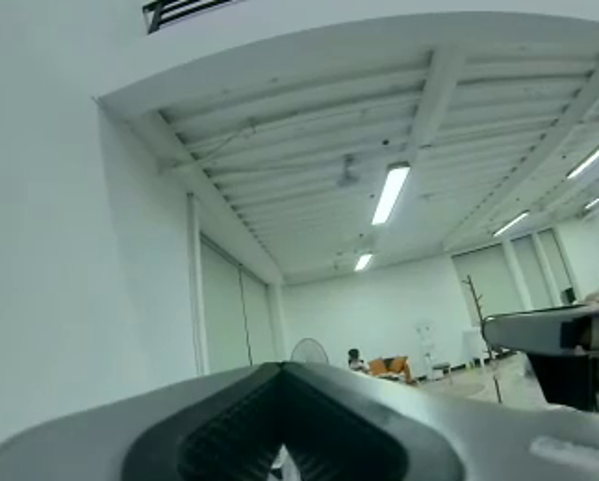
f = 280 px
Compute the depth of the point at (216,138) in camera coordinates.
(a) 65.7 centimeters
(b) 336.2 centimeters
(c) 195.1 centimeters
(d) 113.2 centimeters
c
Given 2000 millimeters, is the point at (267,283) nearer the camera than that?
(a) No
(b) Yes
a
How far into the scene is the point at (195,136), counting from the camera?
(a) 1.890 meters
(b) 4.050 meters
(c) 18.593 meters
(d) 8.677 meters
a
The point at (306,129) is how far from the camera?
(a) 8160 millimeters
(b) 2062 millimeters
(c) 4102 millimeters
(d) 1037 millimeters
b
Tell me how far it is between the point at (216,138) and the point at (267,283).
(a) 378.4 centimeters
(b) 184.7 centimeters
a
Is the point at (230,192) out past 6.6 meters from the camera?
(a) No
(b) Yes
a
